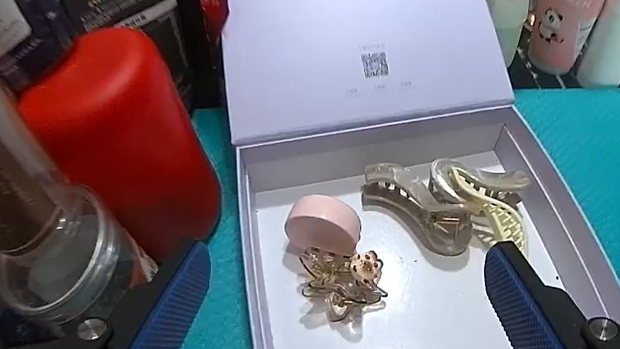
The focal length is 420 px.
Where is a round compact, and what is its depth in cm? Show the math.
Location: (320, 221)
Edge pixels: (286, 220), (360, 228)
Size in pixels = √((360 − 286)² + (228 − 220)²) = 74 px
Real size ≈ 4.8 cm
Distance = focal length × real size / size in pixels = 420 × 4.8 / 74 = 27.2 cm
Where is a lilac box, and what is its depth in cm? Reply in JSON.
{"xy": [362, 49], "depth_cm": 31.6}
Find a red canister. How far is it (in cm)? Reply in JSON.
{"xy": [105, 113], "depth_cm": 19.6}
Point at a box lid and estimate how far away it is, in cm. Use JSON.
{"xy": [358, 12], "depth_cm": 32.3}
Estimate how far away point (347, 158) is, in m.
0.324
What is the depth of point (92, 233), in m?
0.182
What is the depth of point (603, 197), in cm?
32.4
